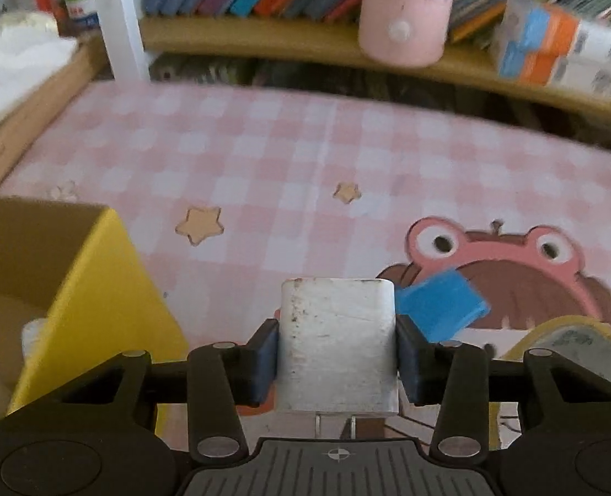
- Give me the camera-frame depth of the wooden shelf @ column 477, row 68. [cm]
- 35.8 centimetres
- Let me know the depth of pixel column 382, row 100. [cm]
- 48.2 centimetres
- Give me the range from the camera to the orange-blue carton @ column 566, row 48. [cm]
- 30.3 centimetres
